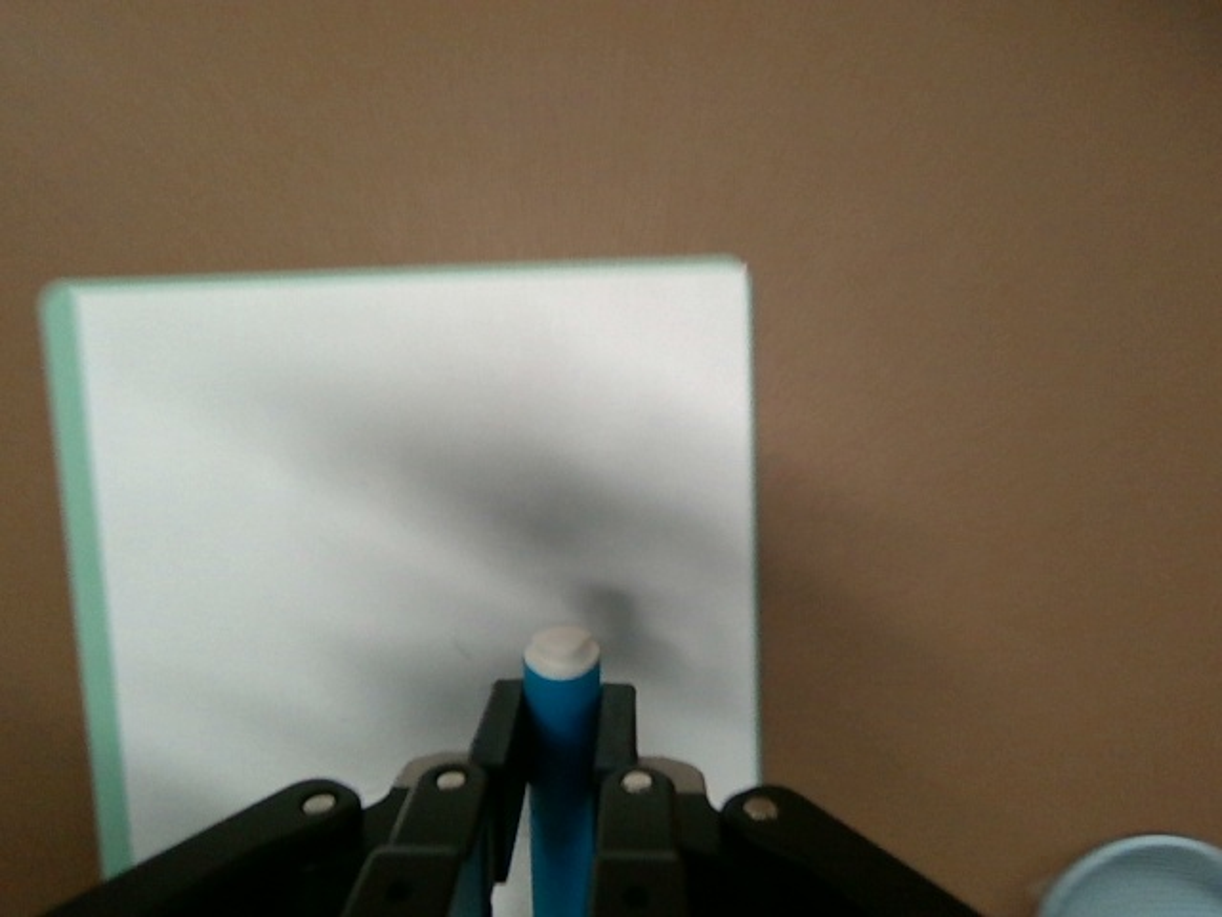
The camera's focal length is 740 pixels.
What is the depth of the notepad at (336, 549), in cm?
24.1
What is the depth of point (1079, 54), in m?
0.234
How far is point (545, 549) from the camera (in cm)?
24.1
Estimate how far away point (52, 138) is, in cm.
22.6
